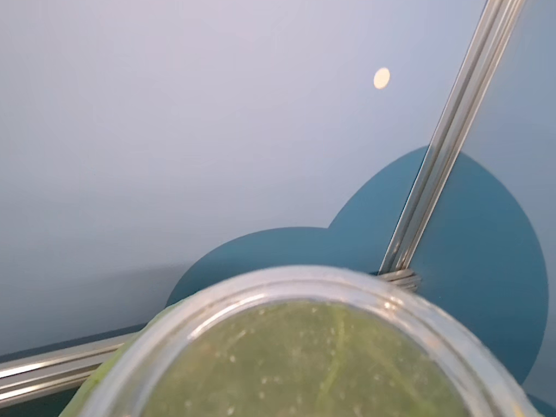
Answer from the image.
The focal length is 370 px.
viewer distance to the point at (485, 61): 46.0 centimeters.
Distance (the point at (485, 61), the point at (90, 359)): 58.7 centimeters.
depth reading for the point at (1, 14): 26.1 centimeters.
